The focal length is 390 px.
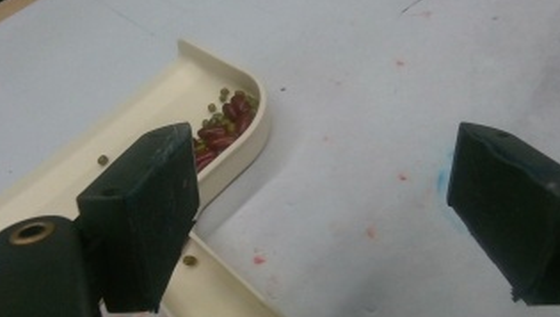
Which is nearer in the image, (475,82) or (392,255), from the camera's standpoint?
(392,255)

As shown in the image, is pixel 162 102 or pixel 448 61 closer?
pixel 448 61

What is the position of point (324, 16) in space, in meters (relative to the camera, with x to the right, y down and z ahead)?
(0.028, -0.088, 0.243)

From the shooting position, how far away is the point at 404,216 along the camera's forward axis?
151 millimetres

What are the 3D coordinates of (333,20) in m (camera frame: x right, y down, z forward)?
(0.033, -0.085, 0.239)

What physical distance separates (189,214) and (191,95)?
13.6 centimetres

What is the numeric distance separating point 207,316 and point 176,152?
78 mm

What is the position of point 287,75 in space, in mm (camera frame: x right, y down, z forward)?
(4, -46, 218)

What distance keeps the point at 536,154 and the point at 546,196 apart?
0.053 feet

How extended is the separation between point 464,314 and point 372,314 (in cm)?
3.1

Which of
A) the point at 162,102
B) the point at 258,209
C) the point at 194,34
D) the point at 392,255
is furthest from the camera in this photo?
the point at 194,34

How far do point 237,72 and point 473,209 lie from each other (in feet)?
0.480

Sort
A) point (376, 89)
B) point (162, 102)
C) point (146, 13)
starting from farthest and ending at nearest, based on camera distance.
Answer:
point (146, 13), point (162, 102), point (376, 89)

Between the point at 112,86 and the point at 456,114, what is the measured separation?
0.203 metres

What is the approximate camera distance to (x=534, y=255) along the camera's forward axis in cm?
7.4

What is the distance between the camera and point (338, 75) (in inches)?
8.21

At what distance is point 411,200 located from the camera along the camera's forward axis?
6.06 inches

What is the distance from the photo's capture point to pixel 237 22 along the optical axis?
262 mm

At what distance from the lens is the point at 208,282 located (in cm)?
15.4

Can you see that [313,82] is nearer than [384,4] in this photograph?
Yes

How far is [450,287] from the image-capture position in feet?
0.428

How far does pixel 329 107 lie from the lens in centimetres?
19.6

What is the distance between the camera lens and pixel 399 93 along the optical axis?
19.0 centimetres
